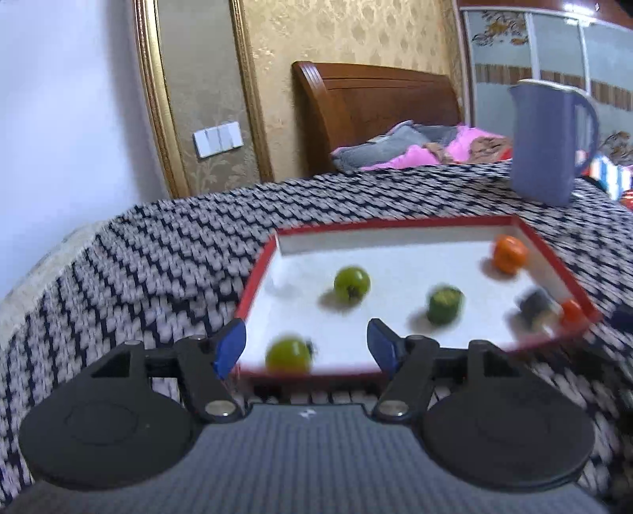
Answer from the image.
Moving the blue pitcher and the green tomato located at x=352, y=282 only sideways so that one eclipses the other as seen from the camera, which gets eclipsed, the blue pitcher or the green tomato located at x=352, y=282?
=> the blue pitcher
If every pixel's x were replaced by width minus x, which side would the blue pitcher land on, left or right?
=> left
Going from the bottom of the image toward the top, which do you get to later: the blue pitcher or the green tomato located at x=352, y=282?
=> the blue pitcher
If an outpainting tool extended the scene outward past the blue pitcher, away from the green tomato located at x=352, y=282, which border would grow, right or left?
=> right
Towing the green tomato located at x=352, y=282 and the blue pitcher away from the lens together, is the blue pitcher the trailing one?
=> no
